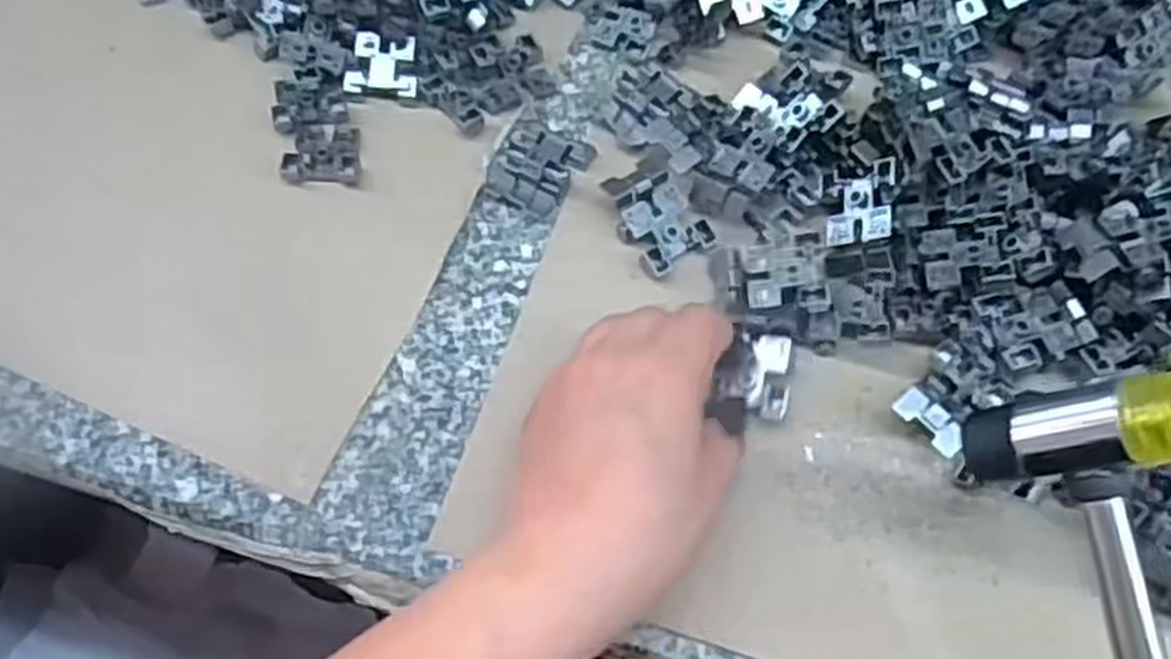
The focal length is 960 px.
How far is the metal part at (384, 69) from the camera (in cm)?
42.7
